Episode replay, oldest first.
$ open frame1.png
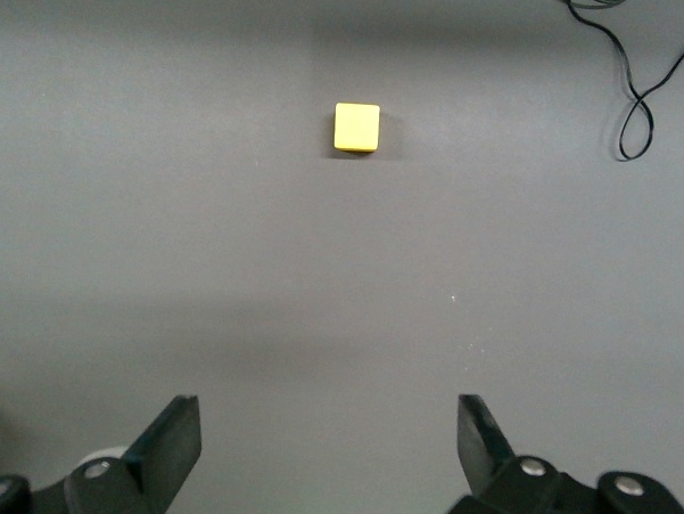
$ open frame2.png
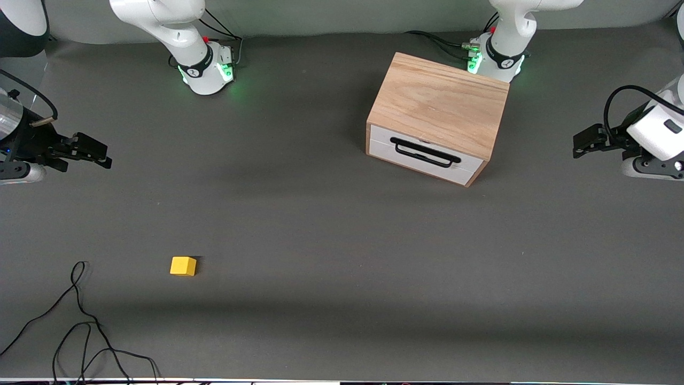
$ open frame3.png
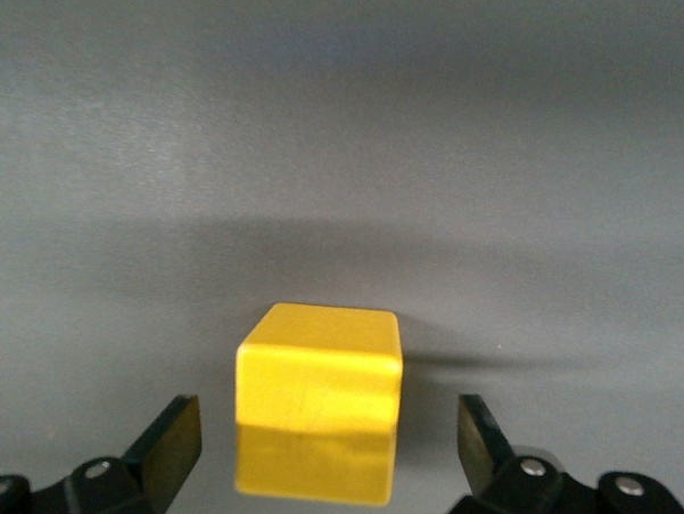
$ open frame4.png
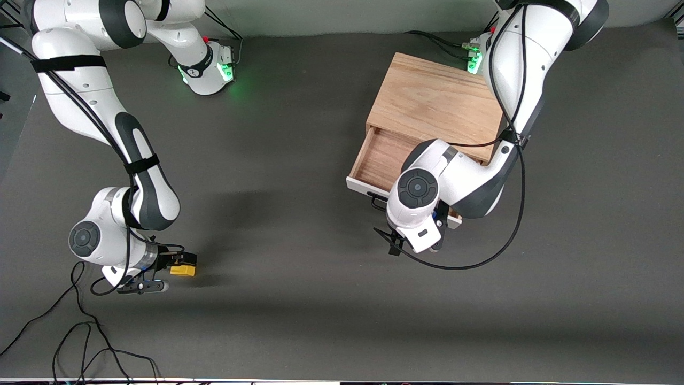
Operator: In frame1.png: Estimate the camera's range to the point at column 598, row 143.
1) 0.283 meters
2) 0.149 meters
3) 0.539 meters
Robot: 3
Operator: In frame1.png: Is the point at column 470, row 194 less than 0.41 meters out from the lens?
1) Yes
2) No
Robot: 2
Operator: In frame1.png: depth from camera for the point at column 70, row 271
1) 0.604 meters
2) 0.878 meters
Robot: 1
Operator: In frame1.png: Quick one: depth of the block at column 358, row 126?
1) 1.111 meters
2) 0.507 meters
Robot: 2
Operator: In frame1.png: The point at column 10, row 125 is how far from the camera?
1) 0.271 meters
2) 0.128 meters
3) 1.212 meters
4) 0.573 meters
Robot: 4
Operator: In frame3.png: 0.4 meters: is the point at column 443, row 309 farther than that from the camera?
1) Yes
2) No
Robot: 2
